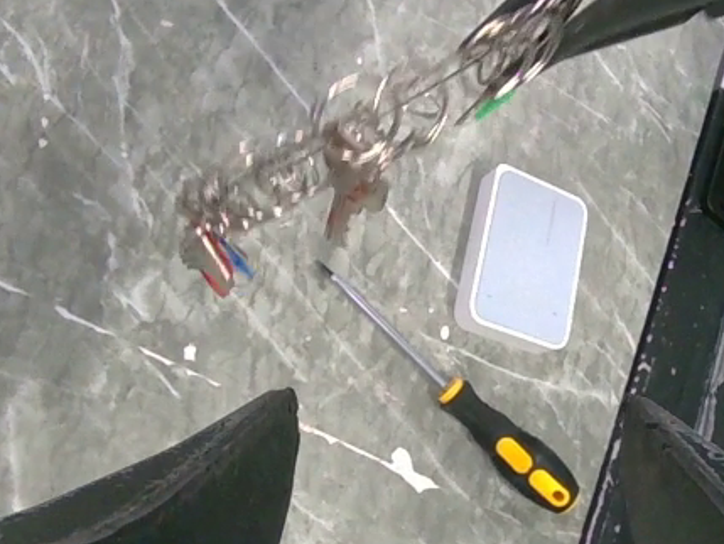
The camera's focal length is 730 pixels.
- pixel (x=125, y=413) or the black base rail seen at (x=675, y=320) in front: Pixel (x=125, y=413)
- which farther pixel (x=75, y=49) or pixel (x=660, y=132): Pixel (x=660, y=132)
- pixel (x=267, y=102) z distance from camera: 430 millimetres
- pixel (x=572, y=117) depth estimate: 505 millimetres
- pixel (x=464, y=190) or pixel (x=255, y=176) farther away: Pixel (x=464, y=190)
